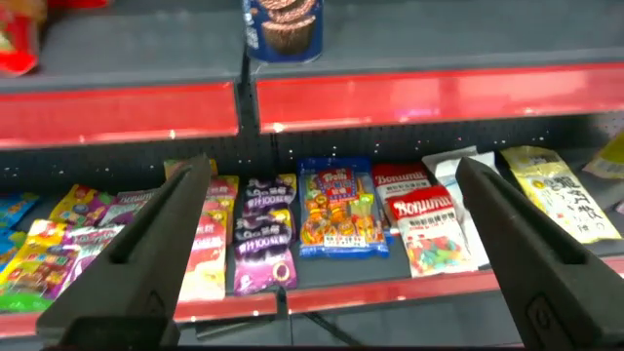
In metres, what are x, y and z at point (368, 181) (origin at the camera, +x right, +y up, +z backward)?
(0.116, 0.001, -0.679)

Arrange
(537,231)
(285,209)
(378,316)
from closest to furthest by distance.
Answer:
(537,231) < (285,209) < (378,316)

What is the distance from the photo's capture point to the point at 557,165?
0.728 meters

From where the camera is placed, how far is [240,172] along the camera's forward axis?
732 mm

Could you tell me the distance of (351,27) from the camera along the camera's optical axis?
0.984 ft

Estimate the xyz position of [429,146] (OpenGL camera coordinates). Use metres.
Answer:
(0.273, 0.084, -0.750)

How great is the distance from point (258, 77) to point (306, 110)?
0.045 metres

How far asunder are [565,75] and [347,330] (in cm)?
82.2

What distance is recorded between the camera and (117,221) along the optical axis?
2.028 feet

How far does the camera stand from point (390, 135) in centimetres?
71.5

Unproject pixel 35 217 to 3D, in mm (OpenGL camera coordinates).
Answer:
(-604, -77, -680)

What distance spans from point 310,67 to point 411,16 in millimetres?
147

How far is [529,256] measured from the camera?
0.084m

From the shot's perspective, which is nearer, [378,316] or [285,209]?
[285,209]

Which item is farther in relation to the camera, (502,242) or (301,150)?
(301,150)

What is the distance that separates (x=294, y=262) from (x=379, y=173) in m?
0.291

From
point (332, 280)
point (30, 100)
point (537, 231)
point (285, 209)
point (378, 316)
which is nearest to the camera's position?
point (537, 231)

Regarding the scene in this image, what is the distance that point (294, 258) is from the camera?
1.933 ft

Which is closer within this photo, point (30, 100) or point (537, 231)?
point (537, 231)

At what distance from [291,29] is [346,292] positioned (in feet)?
1.499

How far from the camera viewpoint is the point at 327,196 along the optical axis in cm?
64.5

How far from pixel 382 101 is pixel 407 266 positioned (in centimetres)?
41.2

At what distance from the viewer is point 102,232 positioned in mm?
599
